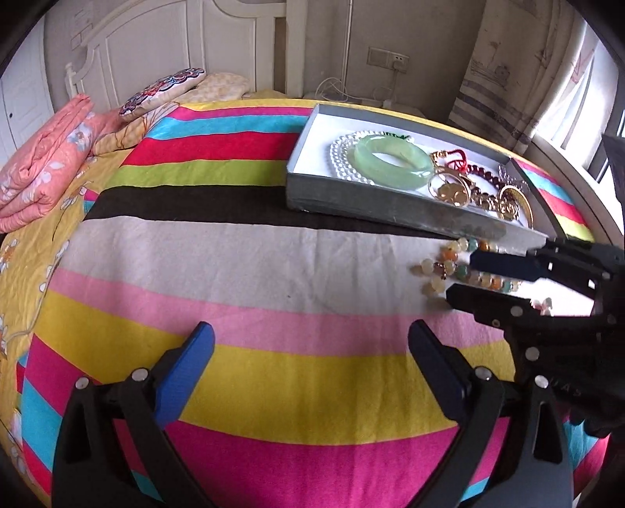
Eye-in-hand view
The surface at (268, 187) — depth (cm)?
18.9 cm
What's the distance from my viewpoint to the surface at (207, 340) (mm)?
102 mm
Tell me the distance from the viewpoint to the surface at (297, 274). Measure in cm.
14.0 cm
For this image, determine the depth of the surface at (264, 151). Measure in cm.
22.7 cm
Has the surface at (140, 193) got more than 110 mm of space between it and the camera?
yes
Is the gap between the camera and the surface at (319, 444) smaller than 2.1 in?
no
